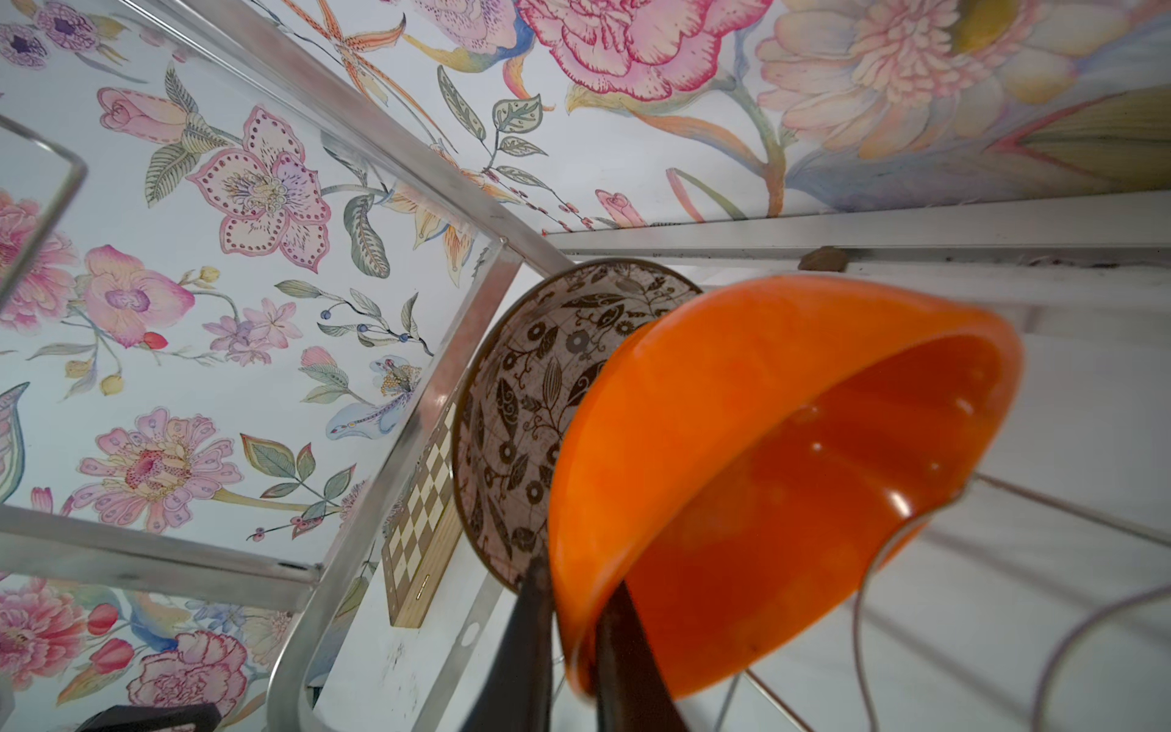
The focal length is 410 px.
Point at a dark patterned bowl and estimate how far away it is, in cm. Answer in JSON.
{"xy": [546, 349], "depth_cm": 18.0}
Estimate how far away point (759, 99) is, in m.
0.211
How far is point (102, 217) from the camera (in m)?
0.443
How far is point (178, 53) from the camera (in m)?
0.446
